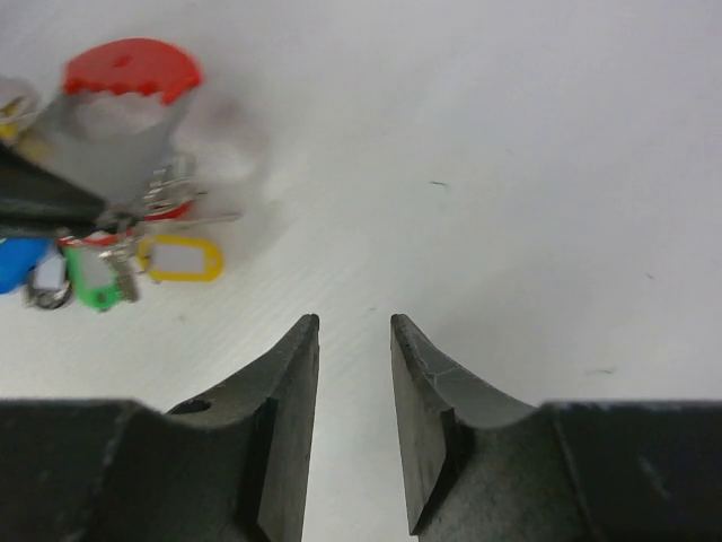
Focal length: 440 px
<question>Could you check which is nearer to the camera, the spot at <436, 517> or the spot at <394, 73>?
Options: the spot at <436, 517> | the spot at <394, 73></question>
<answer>the spot at <436, 517></answer>
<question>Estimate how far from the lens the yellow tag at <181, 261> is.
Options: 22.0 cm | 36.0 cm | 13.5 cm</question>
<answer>22.0 cm</answer>
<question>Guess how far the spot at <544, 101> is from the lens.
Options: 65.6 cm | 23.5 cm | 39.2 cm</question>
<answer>23.5 cm</answer>
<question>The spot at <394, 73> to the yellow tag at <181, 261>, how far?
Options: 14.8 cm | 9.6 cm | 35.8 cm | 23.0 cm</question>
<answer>14.8 cm</answer>
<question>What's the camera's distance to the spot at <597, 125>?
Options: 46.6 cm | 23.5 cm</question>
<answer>23.5 cm</answer>
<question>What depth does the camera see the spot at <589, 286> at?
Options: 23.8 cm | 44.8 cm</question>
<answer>23.8 cm</answer>
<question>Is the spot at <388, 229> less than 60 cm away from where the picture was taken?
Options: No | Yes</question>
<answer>Yes</answer>
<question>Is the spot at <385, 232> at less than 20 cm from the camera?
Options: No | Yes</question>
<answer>No</answer>
